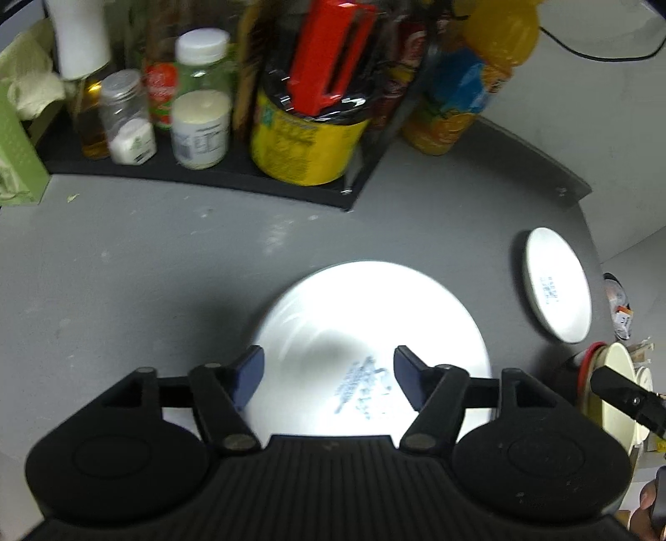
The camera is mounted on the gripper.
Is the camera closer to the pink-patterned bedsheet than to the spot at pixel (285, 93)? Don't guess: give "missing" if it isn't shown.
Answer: missing
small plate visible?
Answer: yes
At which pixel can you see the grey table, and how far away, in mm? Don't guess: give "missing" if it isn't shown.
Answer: (146, 270), 229 mm
